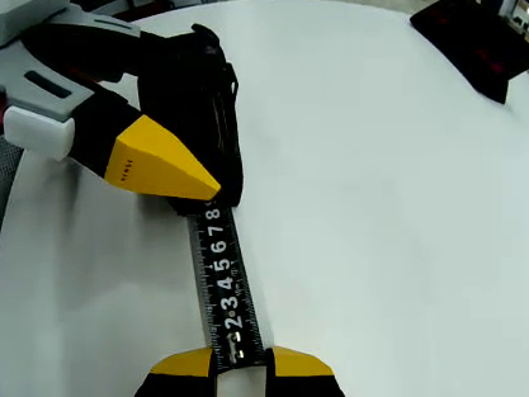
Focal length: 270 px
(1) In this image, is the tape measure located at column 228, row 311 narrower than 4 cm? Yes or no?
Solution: Yes.
